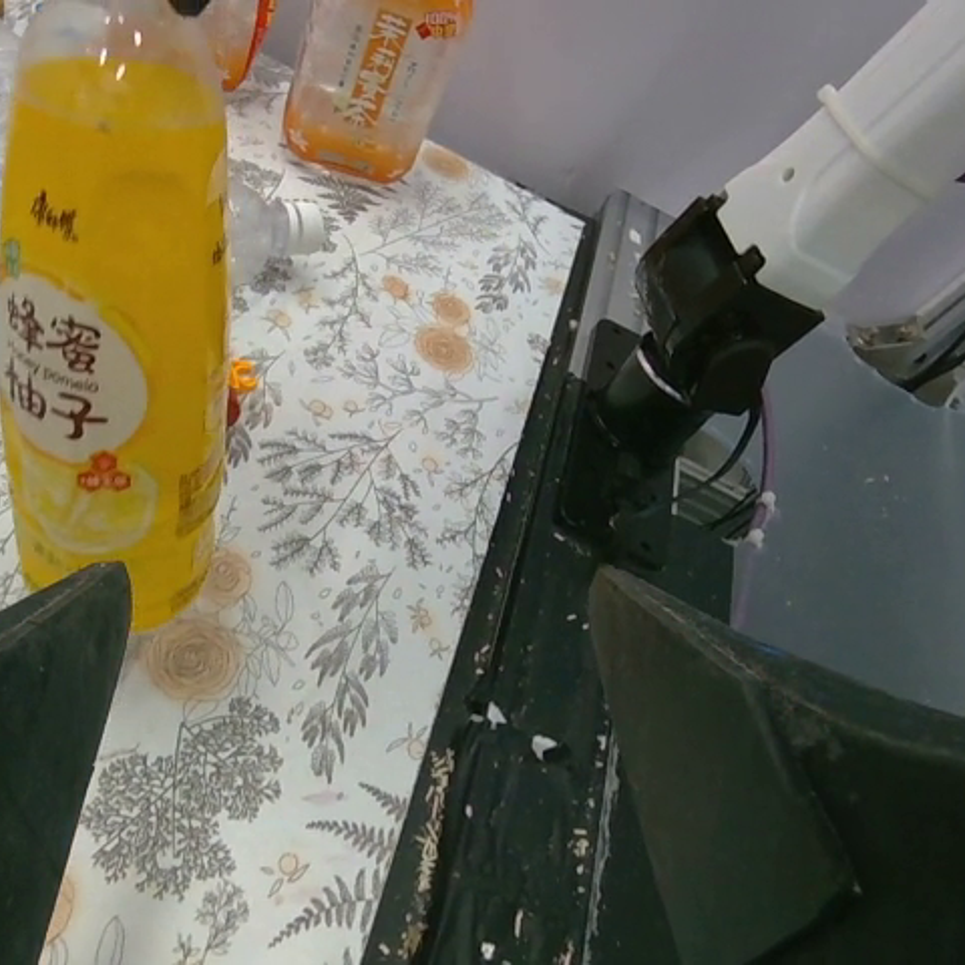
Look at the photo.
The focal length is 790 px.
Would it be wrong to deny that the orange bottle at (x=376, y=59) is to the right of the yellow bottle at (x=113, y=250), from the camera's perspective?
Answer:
Yes
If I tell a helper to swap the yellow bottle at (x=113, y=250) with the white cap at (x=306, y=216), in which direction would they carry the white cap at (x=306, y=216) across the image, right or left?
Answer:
Left
